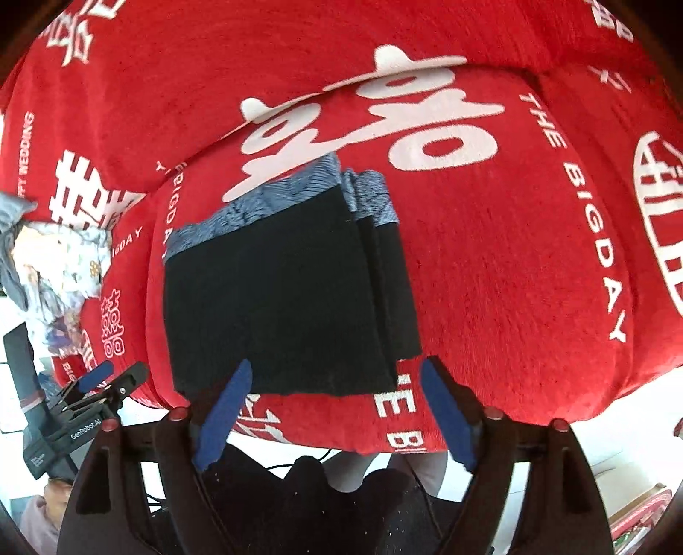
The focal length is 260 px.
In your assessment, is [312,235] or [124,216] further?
[124,216]

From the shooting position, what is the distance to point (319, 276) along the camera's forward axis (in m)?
0.21

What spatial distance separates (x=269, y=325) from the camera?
23.0 centimetres

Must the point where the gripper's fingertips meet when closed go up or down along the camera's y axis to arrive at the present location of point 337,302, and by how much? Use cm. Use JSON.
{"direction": "up", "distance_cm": 2.8}

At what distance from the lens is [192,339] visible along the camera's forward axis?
10.80 inches

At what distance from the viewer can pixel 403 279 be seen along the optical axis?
0.691ft

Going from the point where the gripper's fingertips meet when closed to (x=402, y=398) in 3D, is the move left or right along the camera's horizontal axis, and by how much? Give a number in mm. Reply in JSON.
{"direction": "right", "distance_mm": 69}

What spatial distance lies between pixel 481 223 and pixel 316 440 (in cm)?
33.3

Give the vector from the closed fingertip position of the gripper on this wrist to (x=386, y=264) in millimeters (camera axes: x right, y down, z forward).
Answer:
(40, -58, 80)

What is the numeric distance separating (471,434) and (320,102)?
0.43 meters

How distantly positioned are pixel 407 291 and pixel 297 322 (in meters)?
0.09

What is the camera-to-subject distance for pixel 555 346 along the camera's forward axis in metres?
0.20

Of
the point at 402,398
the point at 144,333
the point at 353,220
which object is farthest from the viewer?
the point at 144,333

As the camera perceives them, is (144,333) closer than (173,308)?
No

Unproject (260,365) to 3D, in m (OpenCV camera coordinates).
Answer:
(-0.070, 0.069, 0.230)

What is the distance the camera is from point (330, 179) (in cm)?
20.3

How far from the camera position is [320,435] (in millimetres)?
307

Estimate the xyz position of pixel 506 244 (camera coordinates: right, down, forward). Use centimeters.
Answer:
(17.1, -4.7, 22.1)

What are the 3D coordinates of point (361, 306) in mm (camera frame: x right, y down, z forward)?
(19, 12, 196)

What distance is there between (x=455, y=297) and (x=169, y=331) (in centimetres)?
34.6

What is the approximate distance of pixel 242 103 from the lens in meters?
0.31

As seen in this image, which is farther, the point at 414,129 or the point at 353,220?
the point at 414,129

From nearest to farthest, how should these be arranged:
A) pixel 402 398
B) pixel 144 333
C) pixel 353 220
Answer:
1. pixel 353 220
2. pixel 402 398
3. pixel 144 333

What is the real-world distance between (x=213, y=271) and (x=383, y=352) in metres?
0.20

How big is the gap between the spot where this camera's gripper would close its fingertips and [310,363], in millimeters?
82

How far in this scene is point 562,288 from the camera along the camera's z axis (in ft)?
0.65

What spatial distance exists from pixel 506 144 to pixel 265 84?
329mm
